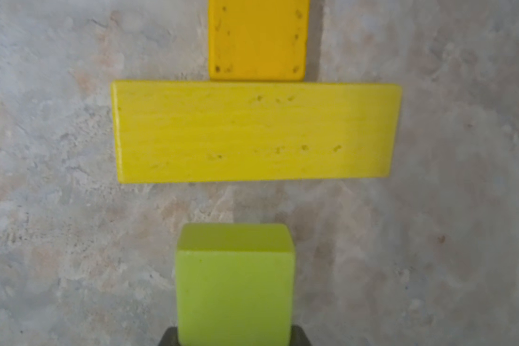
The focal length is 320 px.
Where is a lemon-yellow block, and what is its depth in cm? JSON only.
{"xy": [193, 132], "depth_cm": 9.9}
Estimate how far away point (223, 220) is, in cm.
12.6
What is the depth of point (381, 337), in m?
0.153
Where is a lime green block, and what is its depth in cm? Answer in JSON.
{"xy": [233, 261], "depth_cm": 7.7}
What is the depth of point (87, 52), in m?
0.103
